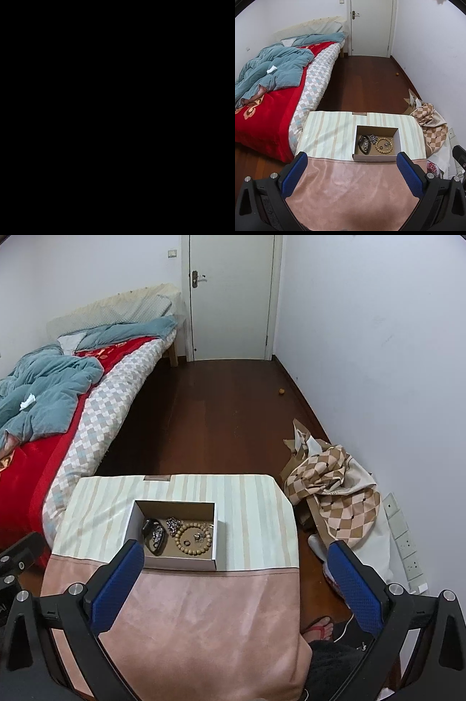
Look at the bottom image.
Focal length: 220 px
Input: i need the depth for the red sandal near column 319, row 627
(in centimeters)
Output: around 59.0 cm
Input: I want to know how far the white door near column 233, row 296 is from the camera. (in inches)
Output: around 65.1 in
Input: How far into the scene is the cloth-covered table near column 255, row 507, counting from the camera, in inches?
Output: around 19.4 in
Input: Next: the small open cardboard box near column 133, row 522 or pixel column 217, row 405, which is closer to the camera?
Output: the small open cardboard box near column 133, row 522
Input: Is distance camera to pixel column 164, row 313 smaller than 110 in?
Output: yes
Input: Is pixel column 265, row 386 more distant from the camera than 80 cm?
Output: yes
